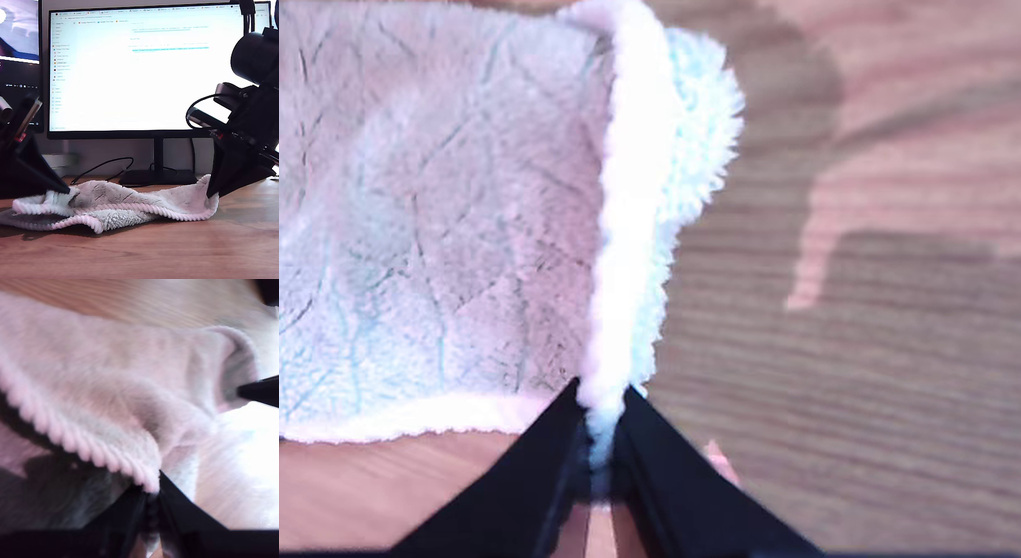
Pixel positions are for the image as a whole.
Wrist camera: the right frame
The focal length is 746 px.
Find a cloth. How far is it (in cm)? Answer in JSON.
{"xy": [378, 209], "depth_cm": 17.1}
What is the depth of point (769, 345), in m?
0.144
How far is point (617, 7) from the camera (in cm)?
13.8
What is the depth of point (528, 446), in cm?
10.3
